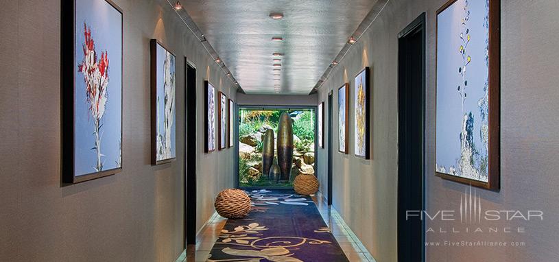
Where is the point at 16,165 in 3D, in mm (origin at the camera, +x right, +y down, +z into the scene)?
(-1080, 142, 2131)

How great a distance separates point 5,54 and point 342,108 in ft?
21.1

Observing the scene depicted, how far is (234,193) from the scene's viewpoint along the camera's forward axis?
8.95 metres

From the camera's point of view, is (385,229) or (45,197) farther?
(385,229)

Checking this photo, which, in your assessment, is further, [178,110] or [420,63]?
[178,110]

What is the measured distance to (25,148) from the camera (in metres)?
2.21

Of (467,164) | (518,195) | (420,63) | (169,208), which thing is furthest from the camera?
(169,208)

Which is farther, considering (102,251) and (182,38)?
(182,38)

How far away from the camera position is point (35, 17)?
2299 millimetres

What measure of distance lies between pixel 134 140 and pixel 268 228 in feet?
14.5

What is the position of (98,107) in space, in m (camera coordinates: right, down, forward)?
(-1.05, -0.14, 3.02)

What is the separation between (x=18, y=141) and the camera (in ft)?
7.06

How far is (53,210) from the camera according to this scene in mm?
2479

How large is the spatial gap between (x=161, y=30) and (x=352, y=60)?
10.6 ft

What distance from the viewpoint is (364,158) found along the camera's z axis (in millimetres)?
6086

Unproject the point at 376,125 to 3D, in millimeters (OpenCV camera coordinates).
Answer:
(1035, -62, 5562)

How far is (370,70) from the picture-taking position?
589 cm

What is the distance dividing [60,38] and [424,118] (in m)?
2.41

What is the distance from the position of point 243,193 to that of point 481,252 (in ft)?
22.1

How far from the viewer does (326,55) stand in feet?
24.3

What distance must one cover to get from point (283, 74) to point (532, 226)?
7.70 m

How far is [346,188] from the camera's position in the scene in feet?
27.0

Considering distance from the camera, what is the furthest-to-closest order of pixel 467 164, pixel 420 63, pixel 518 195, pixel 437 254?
1. pixel 420 63
2. pixel 437 254
3. pixel 467 164
4. pixel 518 195
